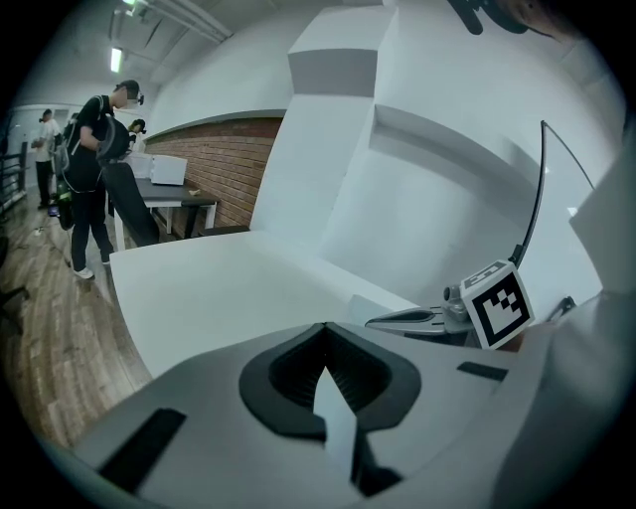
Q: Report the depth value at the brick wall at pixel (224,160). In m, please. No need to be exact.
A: Somewhere near 1.00 metres.
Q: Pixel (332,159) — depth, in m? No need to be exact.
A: About 0.55 metres.
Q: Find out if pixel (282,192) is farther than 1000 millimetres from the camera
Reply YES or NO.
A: NO
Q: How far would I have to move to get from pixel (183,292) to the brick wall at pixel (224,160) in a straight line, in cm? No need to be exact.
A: 127 centimetres
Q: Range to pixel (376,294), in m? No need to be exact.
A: 0.51 metres.
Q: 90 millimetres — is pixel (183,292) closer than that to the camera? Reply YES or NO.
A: NO
